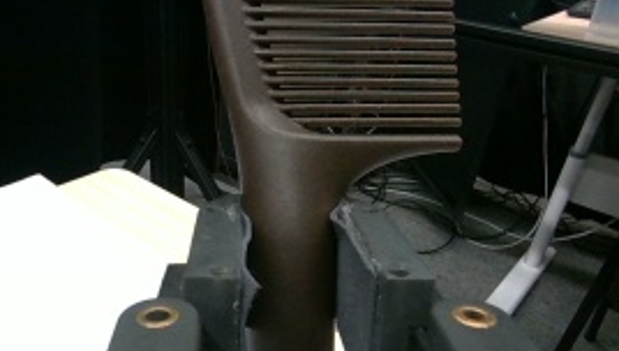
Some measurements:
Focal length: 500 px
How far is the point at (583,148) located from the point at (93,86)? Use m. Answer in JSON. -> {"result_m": 1.25}
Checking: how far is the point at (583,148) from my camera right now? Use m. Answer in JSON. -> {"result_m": 1.34}
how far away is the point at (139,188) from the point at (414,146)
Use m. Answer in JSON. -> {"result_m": 0.46}
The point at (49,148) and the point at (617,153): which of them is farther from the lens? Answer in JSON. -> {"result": "point at (617,153)"}
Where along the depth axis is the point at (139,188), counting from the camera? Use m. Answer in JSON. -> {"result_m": 0.52}
